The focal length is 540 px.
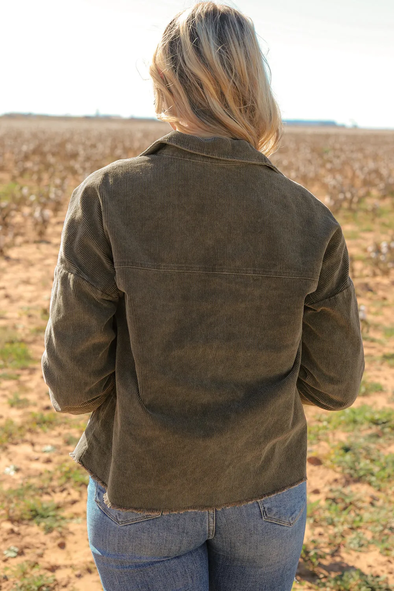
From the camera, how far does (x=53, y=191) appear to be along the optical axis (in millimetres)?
9977

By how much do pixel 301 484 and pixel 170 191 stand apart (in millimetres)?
765

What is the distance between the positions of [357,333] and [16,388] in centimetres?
368

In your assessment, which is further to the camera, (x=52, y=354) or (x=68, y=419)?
(x=68, y=419)

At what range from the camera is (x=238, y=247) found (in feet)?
3.58

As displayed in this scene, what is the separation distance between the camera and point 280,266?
3.63ft

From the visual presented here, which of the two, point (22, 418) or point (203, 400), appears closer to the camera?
point (203, 400)

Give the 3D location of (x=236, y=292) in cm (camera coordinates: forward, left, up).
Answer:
(109, -8, 1)

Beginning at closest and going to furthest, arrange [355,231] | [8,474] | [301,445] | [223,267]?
[223,267] < [301,445] < [8,474] < [355,231]

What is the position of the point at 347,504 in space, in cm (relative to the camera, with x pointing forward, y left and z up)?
(318, -89, -124)

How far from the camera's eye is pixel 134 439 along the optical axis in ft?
3.61

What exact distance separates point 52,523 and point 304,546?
139 cm

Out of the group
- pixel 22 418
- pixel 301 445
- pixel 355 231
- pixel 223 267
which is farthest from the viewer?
pixel 355 231

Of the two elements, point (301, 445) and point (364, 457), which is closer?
point (301, 445)

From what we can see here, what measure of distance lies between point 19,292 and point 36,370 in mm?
1899

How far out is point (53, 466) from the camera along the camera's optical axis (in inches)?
137

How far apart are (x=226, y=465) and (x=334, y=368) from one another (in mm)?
359

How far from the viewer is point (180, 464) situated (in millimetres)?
1113

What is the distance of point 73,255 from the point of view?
1.10m

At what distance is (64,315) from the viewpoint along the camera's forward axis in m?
1.11

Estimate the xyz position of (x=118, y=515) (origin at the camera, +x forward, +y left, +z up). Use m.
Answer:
(1.13, 0.17, -0.46)

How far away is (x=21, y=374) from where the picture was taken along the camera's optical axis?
4.60m

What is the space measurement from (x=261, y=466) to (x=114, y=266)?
554mm
